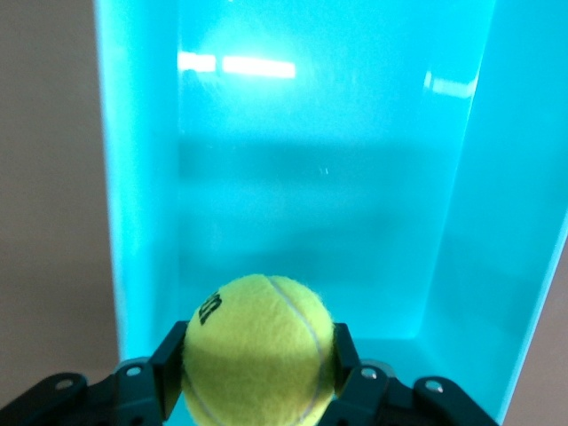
Depth order question: does the spot at <531, 116> come after the spot at <34, 210> going away from the camera? (Y/N)
Answer: N
Is it the spot at <254, 376> or the spot at <267, 158> that's closer to the camera?
Answer: the spot at <254, 376>
I'd like to know which is nearer the camera: the spot at <121, 151> or the spot at <346, 74>.
Answer: the spot at <121, 151>
How far is it from the spot at <254, 376> over to the spot at <477, 280>? Roughly is fine.
Answer: about 19 centimeters
